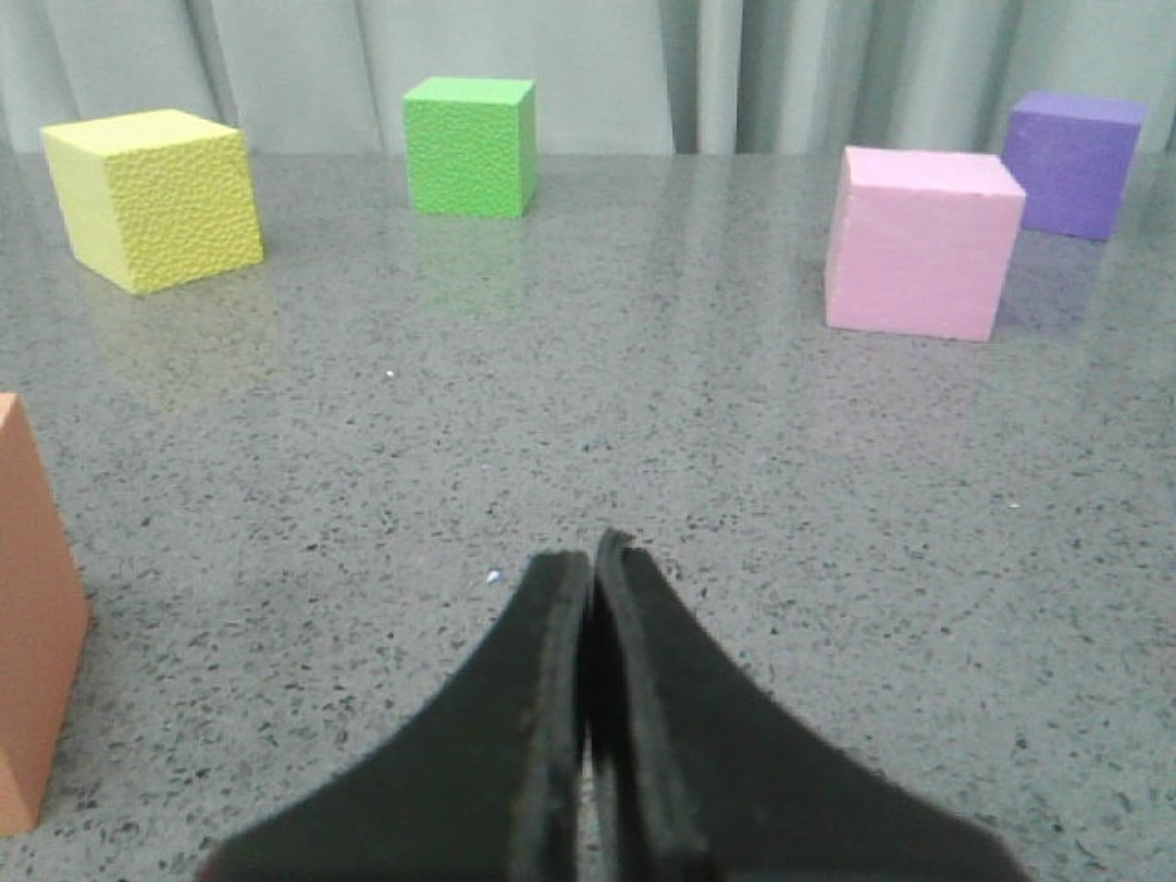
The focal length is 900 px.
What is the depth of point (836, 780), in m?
0.067
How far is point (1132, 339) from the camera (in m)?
0.364
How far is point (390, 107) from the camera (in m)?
0.596
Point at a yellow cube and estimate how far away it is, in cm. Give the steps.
Pixel: (157, 195)
Edge pixels: (63, 216), (253, 181)
Size in the image = sqrt((253 - 63)^2 + (216 - 181)^2) = 193 px
Real size: about 8.5 cm
Depth = focal length * real size / size in the image = 900 * 8.5 / 193 = 39.6 cm
